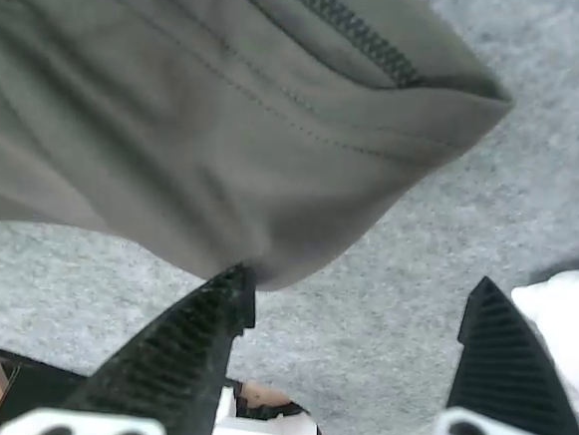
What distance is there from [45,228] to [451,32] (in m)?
0.156

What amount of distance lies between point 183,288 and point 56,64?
101 mm

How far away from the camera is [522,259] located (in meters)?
0.165

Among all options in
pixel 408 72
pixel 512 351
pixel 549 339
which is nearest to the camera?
pixel 512 351

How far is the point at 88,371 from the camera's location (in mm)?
247

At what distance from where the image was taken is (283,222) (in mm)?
151

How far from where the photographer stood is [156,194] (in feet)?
0.485

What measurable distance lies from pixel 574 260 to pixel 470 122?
7.6 centimetres

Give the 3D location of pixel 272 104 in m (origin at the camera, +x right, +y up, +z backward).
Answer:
(-0.005, 0.031, -0.126)

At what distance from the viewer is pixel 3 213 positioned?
6.54 inches

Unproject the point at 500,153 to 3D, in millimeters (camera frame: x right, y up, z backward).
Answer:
(63, 19, -136)

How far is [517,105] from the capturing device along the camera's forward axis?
12.6cm

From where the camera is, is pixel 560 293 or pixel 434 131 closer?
pixel 434 131

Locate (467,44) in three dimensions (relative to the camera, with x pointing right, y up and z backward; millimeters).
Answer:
(45, 44, -116)

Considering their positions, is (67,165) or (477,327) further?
(67,165)

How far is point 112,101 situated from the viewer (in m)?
0.130

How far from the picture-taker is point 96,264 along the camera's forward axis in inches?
7.34

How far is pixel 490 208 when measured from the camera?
0.494ft

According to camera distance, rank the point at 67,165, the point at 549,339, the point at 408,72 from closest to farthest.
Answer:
the point at 408,72 < the point at 67,165 < the point at 549,339

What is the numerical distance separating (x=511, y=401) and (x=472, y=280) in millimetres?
96

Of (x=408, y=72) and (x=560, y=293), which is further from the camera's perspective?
(x=560, y=293)

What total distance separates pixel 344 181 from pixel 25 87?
95mm

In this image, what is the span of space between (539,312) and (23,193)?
186 millimetres
